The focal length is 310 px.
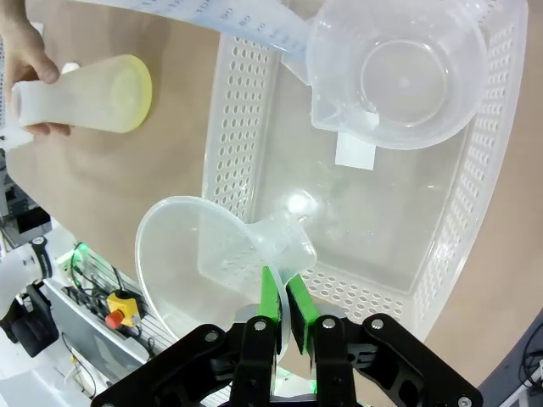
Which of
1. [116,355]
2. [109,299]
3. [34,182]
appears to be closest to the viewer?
[34,182]

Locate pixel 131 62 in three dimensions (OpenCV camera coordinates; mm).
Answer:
(-175, -179, 317)

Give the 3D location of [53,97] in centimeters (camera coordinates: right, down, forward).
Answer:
(-22.2, -11.2, 23.6)

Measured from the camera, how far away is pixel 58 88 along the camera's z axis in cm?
24.0

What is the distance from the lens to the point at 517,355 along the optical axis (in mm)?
1037

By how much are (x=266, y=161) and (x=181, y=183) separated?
12.2 cm

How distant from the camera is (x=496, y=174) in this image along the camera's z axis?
6.29 inches

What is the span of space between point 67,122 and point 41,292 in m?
2.481

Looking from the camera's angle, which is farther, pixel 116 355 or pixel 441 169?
pixel 116 355

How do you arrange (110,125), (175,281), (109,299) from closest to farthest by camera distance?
(175,281)
(110,125)
(109,299)

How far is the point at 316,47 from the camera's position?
15.0 centimetres

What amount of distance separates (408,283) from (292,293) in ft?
0.647

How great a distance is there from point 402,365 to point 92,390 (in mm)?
1464

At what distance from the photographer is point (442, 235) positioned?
0.249 meters

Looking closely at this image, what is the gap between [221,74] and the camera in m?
0.219

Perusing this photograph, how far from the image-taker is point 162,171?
37.3 cm

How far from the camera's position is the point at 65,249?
741 mm

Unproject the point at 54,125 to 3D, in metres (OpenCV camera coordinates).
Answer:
(-0.243, -0.092, 0.269)

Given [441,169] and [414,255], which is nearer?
[441,169]

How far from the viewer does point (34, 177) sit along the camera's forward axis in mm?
570

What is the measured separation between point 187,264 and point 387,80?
0.717ft

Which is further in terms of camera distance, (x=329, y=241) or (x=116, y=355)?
(x=116, y=355)

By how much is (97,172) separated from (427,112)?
46.4cm
